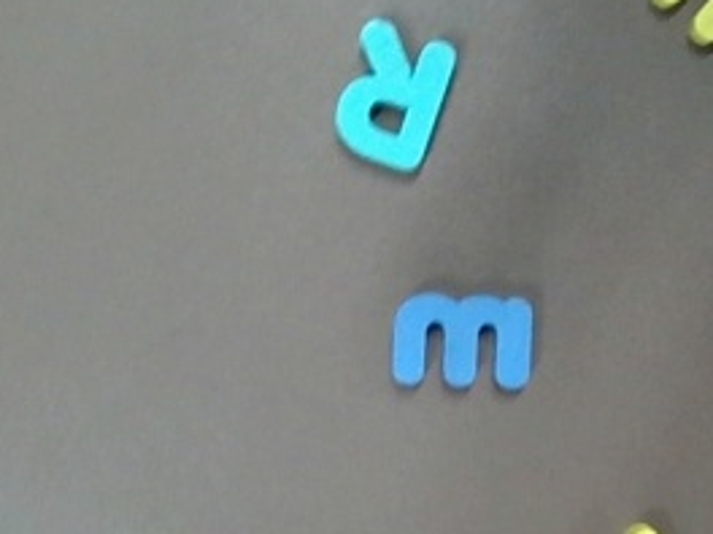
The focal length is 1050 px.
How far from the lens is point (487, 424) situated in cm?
28.1

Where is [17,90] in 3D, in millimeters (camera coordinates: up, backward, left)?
(45, -289, 87)

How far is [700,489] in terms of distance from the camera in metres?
0.277

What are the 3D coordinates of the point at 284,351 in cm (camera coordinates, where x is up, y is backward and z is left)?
(-2.3, -28.4, 1.9)

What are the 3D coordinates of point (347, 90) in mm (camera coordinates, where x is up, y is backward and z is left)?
(45, -279, 2)

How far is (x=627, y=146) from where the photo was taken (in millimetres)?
279

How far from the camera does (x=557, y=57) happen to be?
0.280m

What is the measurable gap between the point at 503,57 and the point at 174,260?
4.04 inches

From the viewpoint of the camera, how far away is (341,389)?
0.284 metres

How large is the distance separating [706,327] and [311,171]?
114 millimetres

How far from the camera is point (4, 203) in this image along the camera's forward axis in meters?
0.289

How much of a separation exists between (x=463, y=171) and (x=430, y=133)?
0.013 m

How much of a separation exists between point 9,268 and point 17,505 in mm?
64

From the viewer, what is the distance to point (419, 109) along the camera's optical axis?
277 millimetres

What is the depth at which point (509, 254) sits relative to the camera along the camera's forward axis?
281mm

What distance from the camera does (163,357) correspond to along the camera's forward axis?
28.6 centimetres

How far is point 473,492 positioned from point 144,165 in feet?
0.406

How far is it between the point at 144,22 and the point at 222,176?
0.044 metres
